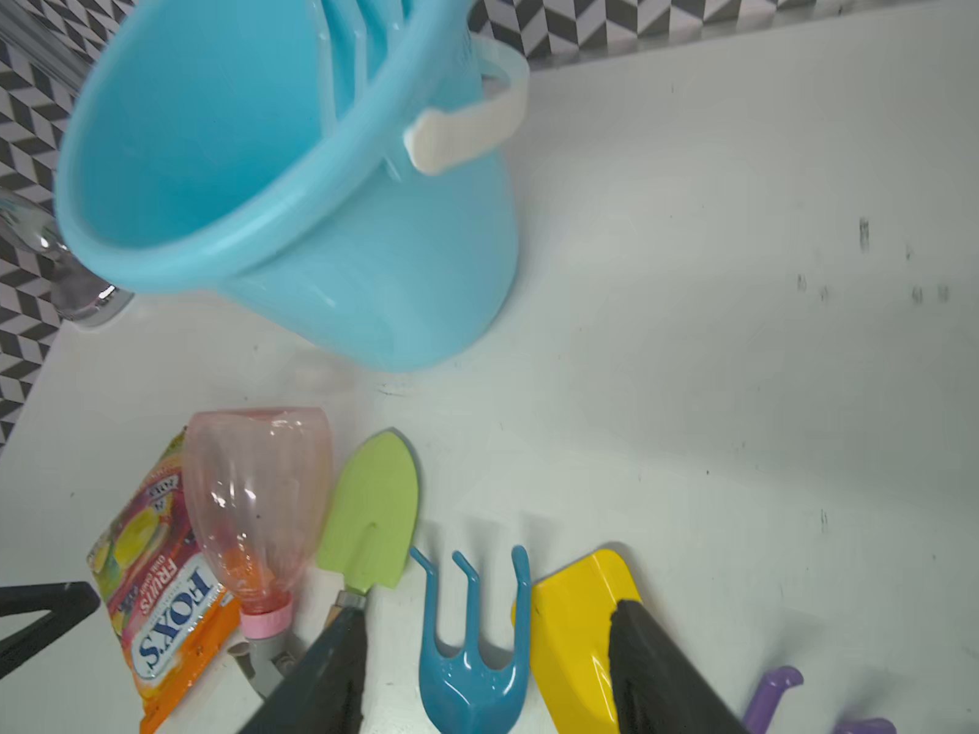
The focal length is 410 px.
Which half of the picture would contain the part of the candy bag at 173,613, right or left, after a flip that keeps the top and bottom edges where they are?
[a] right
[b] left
a
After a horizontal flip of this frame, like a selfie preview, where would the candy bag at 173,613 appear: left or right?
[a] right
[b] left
a
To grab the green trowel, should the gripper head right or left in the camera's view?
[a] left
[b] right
a
